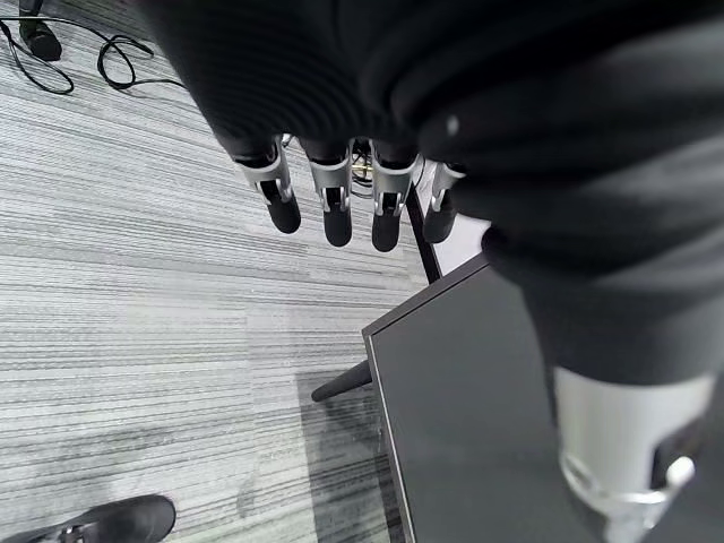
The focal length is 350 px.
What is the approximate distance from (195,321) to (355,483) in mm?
394

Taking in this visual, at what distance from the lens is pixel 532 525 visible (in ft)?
1.00

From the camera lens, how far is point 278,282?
71.3 cm

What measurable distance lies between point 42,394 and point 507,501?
55.6 centimetres

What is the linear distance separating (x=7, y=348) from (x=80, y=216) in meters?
0.23

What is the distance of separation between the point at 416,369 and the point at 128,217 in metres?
0.55

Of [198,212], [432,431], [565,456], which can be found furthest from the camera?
[198,212]

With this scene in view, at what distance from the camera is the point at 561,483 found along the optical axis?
0.29m

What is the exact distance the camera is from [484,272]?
357mm

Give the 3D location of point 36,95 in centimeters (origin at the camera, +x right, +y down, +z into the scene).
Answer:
(-57.9, -34.3, 60.8)

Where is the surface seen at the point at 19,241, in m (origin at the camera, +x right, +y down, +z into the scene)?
(-0.500, -0.073, 0.505)

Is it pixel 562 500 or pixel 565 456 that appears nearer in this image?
pixel 565 456

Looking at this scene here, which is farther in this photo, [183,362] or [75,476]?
[183,362]

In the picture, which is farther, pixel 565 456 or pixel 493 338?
pixel 493 338

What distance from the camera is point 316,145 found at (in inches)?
4.39

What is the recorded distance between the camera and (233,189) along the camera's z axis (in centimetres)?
75.2

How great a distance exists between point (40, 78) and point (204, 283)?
470 millimetres

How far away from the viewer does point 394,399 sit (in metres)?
0.45

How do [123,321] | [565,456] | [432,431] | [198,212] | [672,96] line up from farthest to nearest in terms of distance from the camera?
1. [198,212]
2. [123,321]
3. [432,431]
4. [565,456]
5. [672,96]

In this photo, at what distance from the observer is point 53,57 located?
2.127 ft

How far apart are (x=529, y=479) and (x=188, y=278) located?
0.58 metres

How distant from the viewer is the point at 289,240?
77.6 cm

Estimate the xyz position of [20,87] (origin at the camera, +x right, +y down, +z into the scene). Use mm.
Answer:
(-599, -353, 597)
